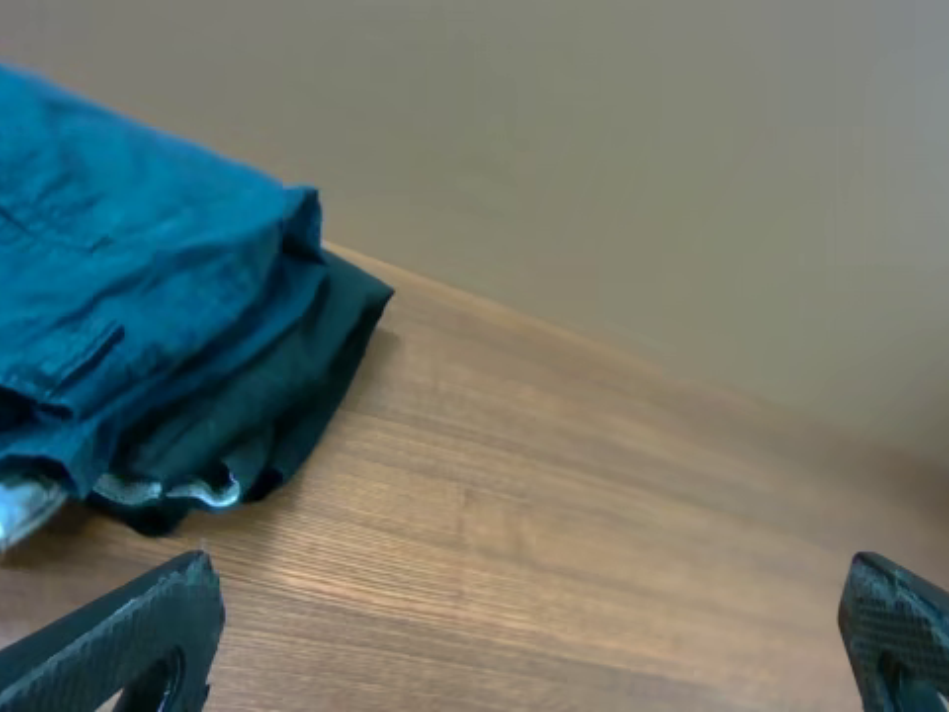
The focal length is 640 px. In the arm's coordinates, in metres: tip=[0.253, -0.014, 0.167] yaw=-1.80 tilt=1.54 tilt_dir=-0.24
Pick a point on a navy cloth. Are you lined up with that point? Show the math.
Navy cloth: at (115, 258)
Spot straight below the gripper: below the picture
Gap right in the picture ≈ -0.151 m
Gap up in the picture ≈ 0.180 m
Picture right, in the arm's axes = (cos(yaw), sin(yaw)) = (cos(-1.80), sin(-1.80)) = (-0.227, -0.974)
Picture up, in the arm's axes = (-sin(yaw), cos(yaw)) = (0.974, -0.227)
Move = gap right × picture right + gap up × picture up = -0.151 × (-0.227, -0.974) + 0.180 × (0.974, -0.227) = (0.210, 0.106) m
New position = tip + move = (0.253, -0.014) + (0.210, 0.106) = (0.463, 0.092) m
Distance to move = √(0.210² + 0.106²) = 0.235 m
Lined up (within 0.02 m)? 0.235 ≥ 0.02, so no
